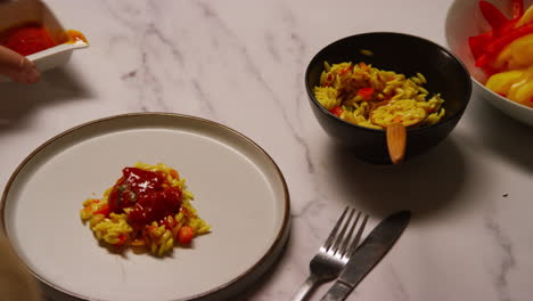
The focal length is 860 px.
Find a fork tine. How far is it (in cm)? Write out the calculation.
Location: (349, 236)
Endpoints: (341, 254), (360, 211)
Apparent size = sqrt((360 - 341)**2 + (254 - 211)**2) = 47 px
Physical size ~ 4.3 cm
Distance from the camera = focal length * physical size / apparent size = 860 * 4.3 / 47 = 78.7 cm
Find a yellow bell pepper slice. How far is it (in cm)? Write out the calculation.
Location: (503, 81)
Endpoints: (486, 87), (524, 71)
Apparent size = sqrt((524 - 486)**2 + (87 - 71)**2) = 41 px
Physical size ~ 4.3 cm
Distance from the camera = focal length * physical size / apparent size = 860 * 4.3 / 41 = 90.2 cm
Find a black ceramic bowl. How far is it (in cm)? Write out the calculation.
Location: (396, 62)
Endpoints: (308, 95), (470, 84)
Apparent size = sqrt((470 - 308)**2 + (95 - 84)**2) = 162 px
Physical size ~ 16.8 cm
Distance from the camera = focal length * physical size / apparent size = 860 * 16.8 / 162 = 89.2 cm
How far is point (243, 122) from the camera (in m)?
0.941
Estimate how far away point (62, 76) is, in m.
0.994
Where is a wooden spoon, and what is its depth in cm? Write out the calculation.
Location: (396, 124)
Endpoints: (396, 100), (396, 163)
Apparent size = 163 - 100 = 63 px
Physical size ~ 6.1 cm
Distance from the camera = focal length * physical size / apparent size = 860 * 6.1 / 63 = 83.3 cm
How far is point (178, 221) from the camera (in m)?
0.777
